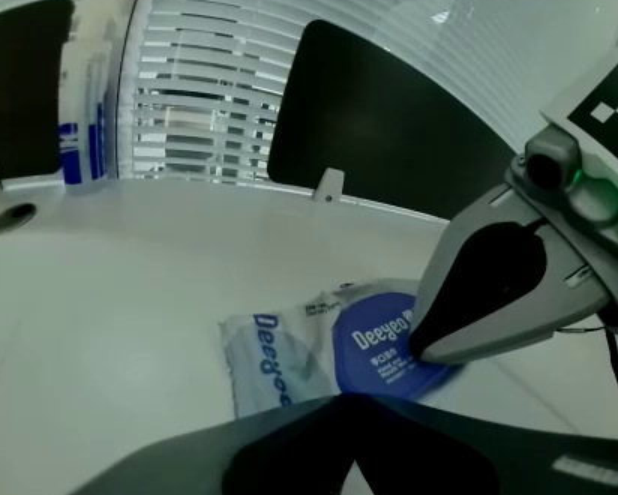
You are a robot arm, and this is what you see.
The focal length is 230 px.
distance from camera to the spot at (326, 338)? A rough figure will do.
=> 13 cm
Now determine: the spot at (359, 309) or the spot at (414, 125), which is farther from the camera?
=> the spot at (414, 125)
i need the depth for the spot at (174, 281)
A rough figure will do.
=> 16 cm
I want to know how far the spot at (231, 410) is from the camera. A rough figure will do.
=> 9 cm
